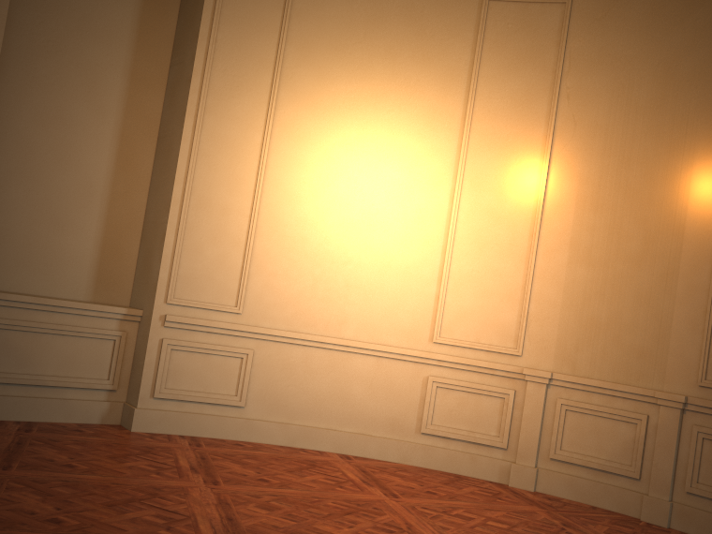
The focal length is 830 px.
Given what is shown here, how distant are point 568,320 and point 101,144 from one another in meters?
3.83

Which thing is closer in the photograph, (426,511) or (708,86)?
(426,511)

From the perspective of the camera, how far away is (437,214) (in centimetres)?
657

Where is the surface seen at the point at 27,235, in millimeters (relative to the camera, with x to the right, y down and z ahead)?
(-2420, -231, 6343)

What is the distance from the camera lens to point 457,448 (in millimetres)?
6367

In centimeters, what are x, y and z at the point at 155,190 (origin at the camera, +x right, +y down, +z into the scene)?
(-157, -60, 669)

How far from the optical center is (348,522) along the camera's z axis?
14.7 feet

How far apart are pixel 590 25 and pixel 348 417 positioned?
11.7 feet

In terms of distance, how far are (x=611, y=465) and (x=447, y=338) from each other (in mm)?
1545

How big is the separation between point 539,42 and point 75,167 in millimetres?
3708

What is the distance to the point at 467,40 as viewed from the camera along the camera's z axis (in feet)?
21.8

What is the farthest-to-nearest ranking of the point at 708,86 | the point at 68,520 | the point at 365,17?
1. the point at 365,17
2. the point at 708,86
3. the point at 68,520

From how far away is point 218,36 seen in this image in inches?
256

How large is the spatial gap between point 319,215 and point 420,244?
83 centimetres

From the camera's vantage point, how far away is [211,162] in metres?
6.48

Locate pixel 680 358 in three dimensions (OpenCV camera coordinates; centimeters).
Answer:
(223, 63, 555)

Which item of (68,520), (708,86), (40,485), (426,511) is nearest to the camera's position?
(68,520)

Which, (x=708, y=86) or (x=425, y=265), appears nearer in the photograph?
(x=708, y=86)

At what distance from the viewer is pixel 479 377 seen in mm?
6365

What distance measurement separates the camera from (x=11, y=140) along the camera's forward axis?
6258 mm

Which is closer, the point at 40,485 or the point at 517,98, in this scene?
the point at 40,485

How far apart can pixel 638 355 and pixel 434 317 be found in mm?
1591

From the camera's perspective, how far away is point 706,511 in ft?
17.2
